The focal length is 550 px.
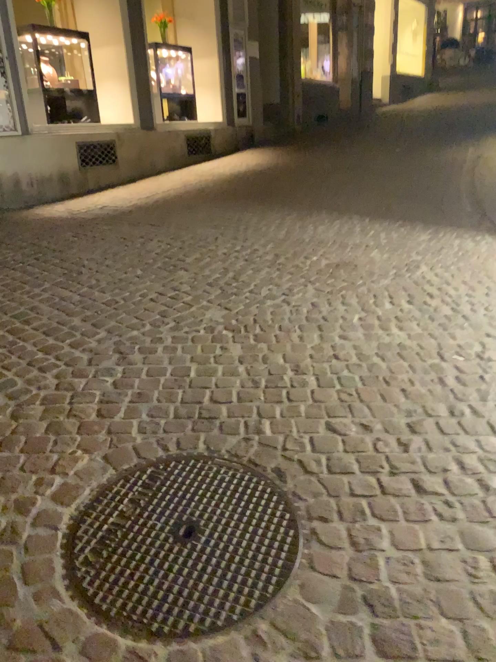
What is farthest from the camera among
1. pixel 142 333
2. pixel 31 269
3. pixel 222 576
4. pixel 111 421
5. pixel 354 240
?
pixel 354 240

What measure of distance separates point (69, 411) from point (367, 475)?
1.16m

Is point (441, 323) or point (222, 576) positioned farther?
point (441, 323)

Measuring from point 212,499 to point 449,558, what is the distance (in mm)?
733

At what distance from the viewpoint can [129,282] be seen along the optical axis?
349 cm

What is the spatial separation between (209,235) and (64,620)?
337 centimetres

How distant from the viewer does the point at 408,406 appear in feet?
7.35

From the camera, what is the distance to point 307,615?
55.0 inches

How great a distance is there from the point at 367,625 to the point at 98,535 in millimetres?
798

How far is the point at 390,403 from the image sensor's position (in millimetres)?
2256

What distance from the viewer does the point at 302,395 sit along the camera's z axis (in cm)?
231

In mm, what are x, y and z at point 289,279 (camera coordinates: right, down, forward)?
(272, -284, 3523)

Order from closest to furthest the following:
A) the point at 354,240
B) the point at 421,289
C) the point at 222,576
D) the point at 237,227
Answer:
the point at 222,576, the point at 421,289, the point at 354,240, the point at 237,227

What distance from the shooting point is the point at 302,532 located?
1657mm

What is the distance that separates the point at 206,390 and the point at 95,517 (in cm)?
77

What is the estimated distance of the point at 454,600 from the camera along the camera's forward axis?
1439 mm

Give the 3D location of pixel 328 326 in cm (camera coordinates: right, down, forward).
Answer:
(43, 1, 290)

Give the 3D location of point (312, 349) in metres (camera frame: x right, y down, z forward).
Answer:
(0.32, 0.12, 2.66)

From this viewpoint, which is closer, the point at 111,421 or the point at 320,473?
the point at 320,473

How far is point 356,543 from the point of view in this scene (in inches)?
63.3

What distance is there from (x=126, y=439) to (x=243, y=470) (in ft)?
1.50

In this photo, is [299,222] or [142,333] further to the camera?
[299,222]

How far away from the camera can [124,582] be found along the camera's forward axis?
149 centimetres
